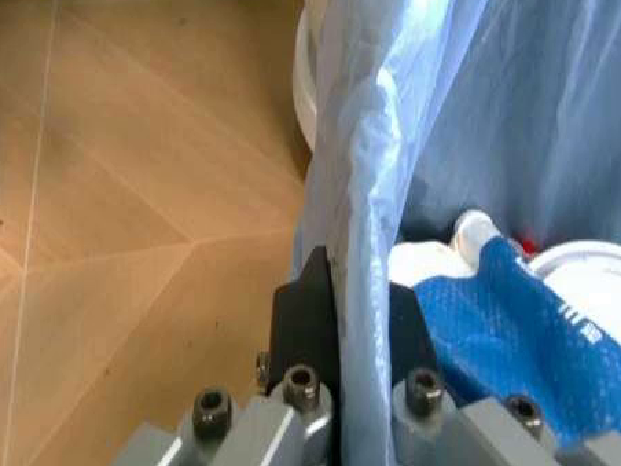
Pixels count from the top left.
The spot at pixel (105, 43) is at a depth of 70.0 cm.
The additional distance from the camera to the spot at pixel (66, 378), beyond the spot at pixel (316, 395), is 36.6 cm.
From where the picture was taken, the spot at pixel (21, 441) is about 42.5 cm away.
